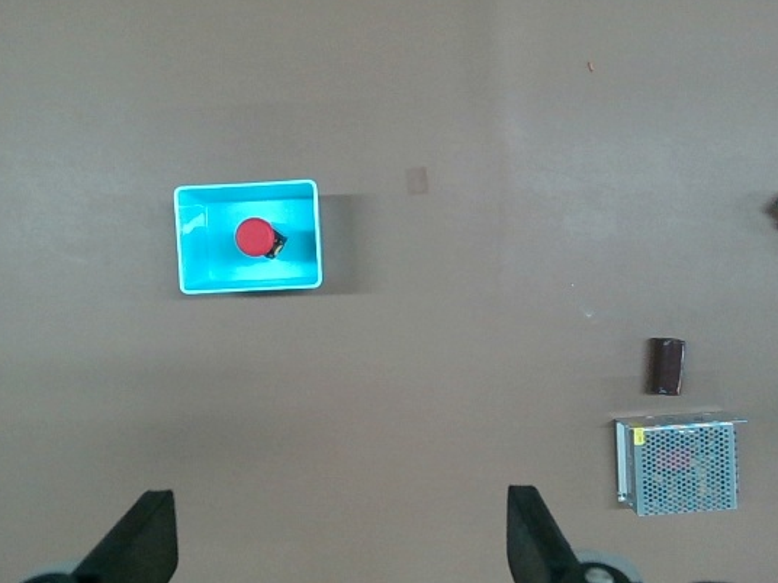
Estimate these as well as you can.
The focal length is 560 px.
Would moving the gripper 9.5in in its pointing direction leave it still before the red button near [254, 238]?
Yes
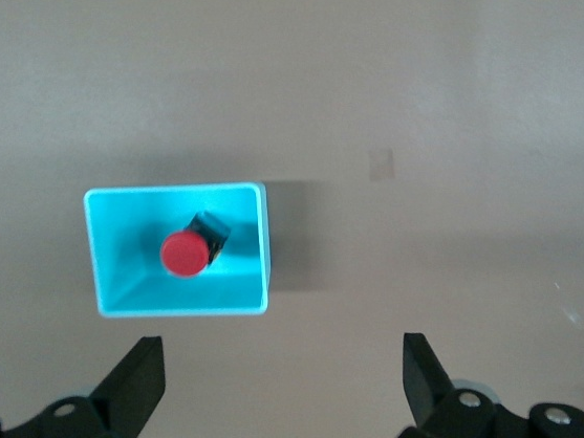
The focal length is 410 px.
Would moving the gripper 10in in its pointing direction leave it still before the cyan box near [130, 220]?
No
